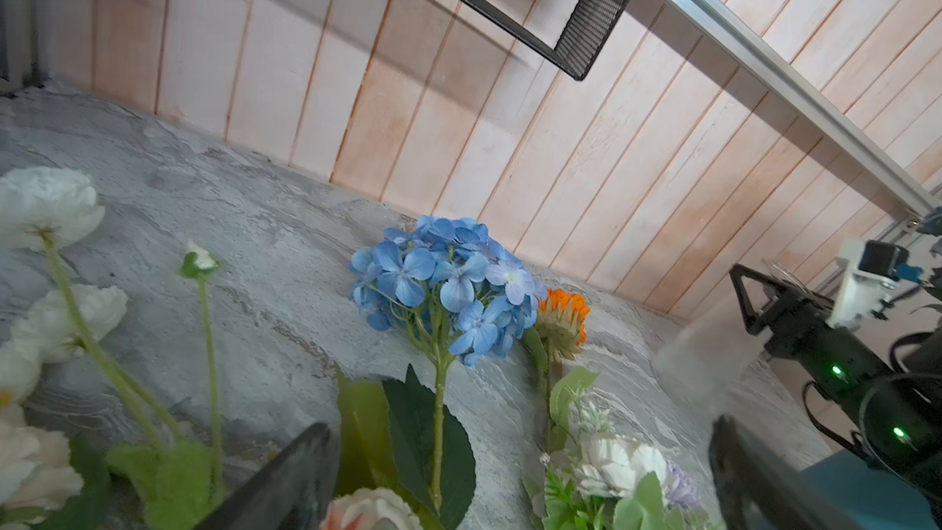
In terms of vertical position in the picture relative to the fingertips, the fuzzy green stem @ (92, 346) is further up.
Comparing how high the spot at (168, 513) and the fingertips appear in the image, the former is lower.
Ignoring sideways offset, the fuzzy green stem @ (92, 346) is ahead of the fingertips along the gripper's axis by 9.8 centimeters.
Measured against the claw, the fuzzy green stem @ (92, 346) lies left.
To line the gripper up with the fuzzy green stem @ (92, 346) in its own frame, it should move 23.1 centimeters to the left and 6.1 centimeters down.
